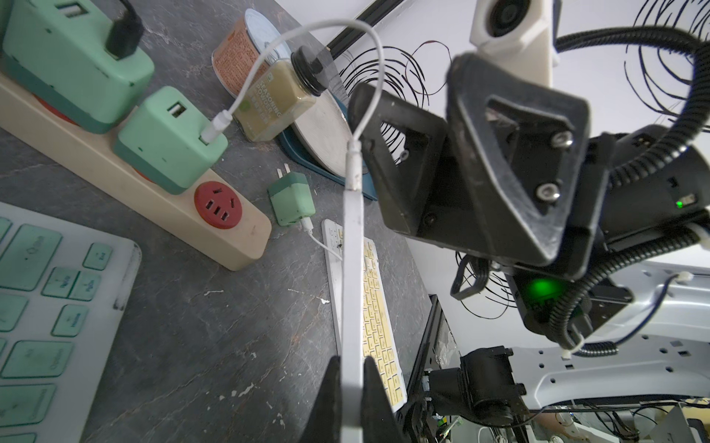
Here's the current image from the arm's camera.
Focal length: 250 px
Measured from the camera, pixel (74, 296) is 12.7 centimetres away.
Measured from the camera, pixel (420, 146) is 14.2 centimetres away.
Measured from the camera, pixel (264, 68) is 26.7 centimetres away.
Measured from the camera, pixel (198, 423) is 15.5 centimetres away.
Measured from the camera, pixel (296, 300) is 25.9 centimetres away.
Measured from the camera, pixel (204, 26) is 29.0 centimetres away.
